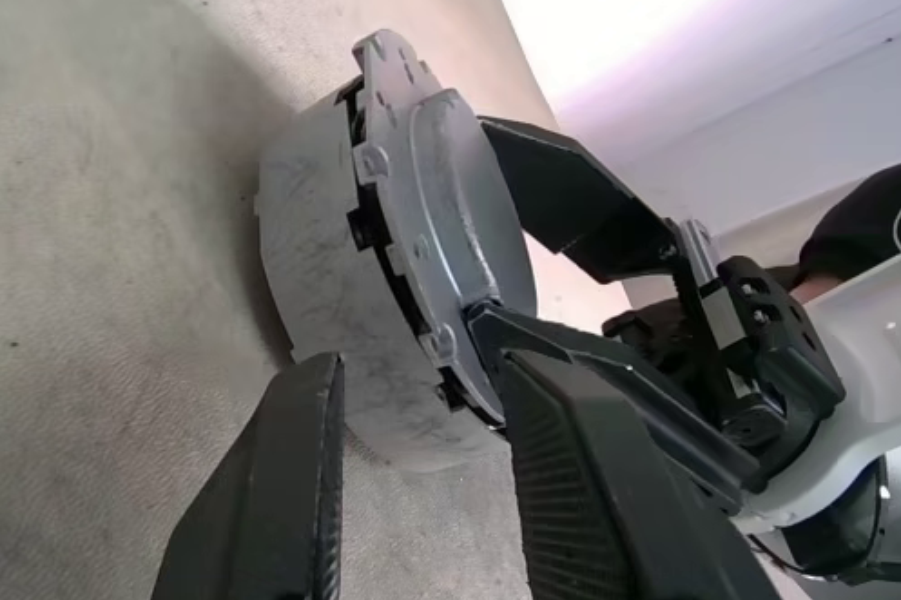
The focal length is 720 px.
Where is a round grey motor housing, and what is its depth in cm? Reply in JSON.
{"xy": [390, 232], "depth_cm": 13.0}
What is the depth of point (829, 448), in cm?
17.3
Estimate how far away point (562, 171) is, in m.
0.184
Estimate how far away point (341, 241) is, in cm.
13.5
